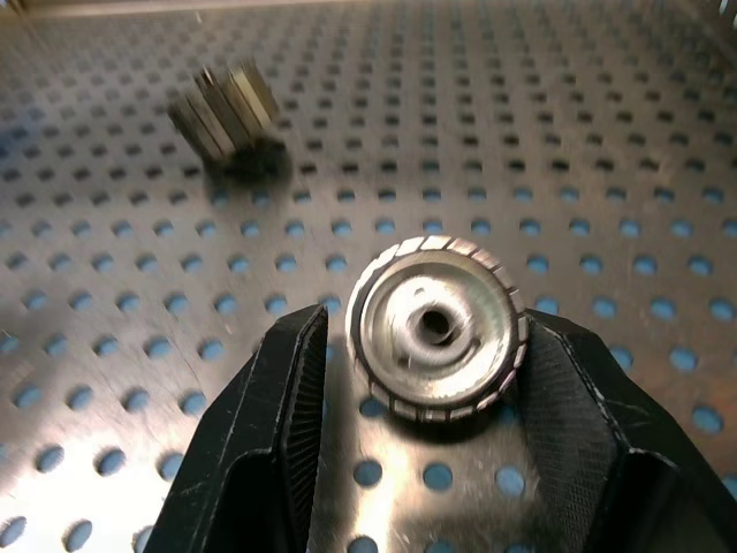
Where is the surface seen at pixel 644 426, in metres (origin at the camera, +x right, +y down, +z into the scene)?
(0.039, 0.020, 0.062)

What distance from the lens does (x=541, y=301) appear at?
122 mm

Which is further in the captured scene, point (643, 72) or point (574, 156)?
point (643, 72)

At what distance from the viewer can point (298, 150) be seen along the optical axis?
0.574 ft

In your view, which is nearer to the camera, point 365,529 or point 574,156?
point 365,529

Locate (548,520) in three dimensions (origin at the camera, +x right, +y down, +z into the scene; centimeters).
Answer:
(3.6, 4.6, 8.7)

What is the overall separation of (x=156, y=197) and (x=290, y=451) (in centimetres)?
12.9

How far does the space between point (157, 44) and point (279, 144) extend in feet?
0.453

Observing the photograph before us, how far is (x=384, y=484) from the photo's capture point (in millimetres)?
95

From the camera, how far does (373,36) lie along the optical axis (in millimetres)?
240

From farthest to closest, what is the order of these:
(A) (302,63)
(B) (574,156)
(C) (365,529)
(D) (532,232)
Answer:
(A) (302,63) > (B) (574,156) > (D) (532,232) > (C) (365,529)

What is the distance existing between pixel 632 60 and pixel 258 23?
20.0 centimetres

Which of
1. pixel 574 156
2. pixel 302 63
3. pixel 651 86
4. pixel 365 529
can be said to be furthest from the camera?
pixel 302 63

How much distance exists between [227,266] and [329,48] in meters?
0.154

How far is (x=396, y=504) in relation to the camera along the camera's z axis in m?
0.092

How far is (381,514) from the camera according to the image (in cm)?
9.1

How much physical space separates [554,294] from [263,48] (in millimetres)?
203

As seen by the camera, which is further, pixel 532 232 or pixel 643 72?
pixel 643 72

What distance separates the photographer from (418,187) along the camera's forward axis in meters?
0.155

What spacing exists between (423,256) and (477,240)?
44 millimetres

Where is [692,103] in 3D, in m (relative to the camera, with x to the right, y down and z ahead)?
(0.131, -0.071, 0.179)

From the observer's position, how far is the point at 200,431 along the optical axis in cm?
6.6

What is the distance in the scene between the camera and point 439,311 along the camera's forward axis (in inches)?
3.89
